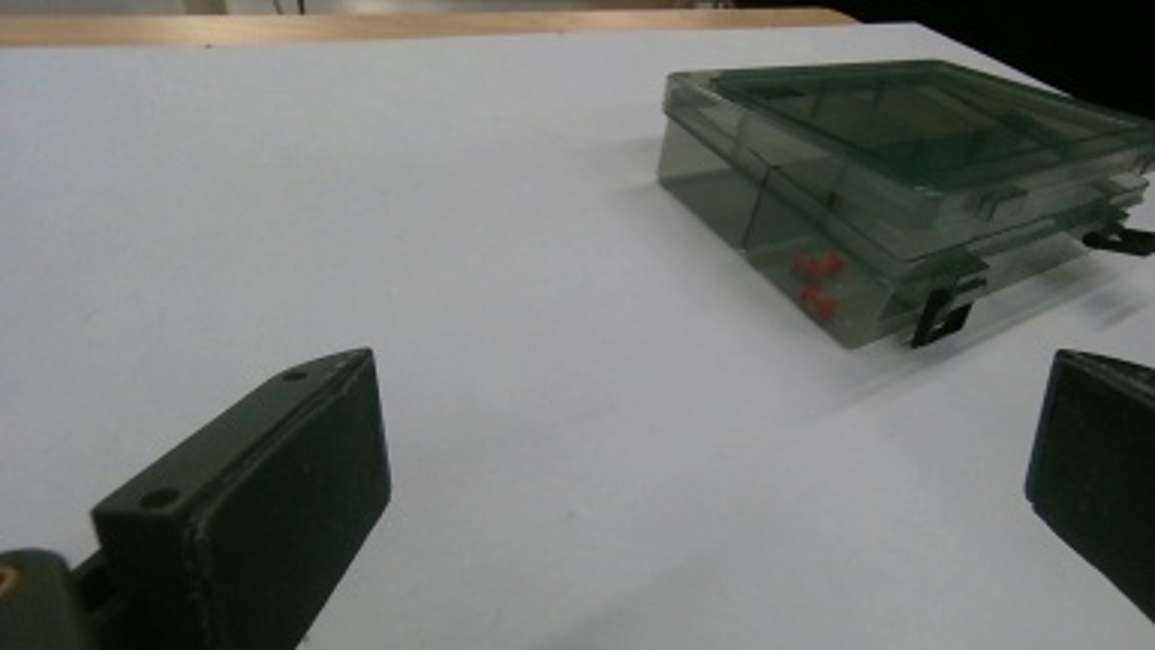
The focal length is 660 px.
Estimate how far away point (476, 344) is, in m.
0.209
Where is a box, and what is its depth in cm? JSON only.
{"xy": [906, 182], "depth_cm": 20.8}
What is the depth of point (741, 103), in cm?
25.7
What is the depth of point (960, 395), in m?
0.237
